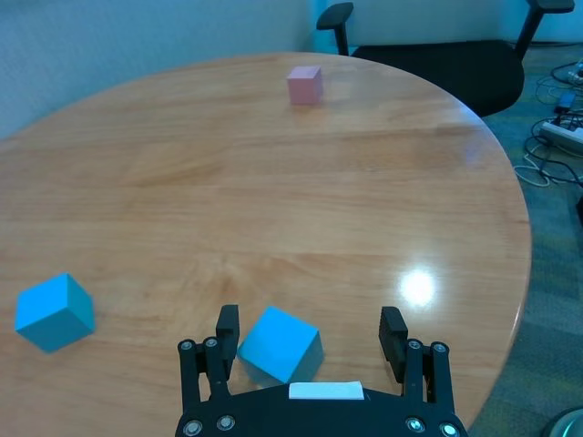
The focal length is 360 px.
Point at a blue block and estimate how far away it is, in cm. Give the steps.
Location: (56, 318)
Edges: (39, 284), (67, 343)
Apparent size = √((67 − 39)² + (343 − 284)²) = 65 px
True size ≈ 4.1 cm
Depth = focal length × true size ÷ apparent size = 360 × 4.1 ÷ 65 = 22.7 cm
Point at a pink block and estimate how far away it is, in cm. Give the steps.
Location: (304, 79)
Edges: (304, 66), (306, 104)
Apparent size = √((306 − 304)² + (104 − 66)²) = 38 px
True size ≈ 4.1 cm
Depth = focal length × true size ÷ apparent size = 360 × 4.1 ÷ 38 = 38.8 cm
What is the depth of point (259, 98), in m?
0.43
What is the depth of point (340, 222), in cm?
26.2
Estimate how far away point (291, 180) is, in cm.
30.5
